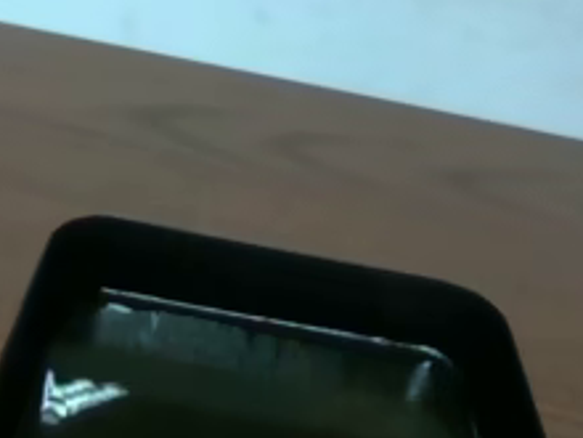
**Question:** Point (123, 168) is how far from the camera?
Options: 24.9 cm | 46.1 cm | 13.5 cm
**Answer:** 46.1 cm

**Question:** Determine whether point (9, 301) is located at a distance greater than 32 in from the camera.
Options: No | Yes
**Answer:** No

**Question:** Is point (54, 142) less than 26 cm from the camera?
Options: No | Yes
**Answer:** No

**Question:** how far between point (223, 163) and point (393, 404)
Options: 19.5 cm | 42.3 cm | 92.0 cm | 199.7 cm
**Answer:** 19.5 cm

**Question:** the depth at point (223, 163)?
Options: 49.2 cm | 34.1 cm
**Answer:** 49.2 cm

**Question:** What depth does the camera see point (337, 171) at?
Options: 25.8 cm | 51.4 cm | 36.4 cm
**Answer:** 51.4 cm

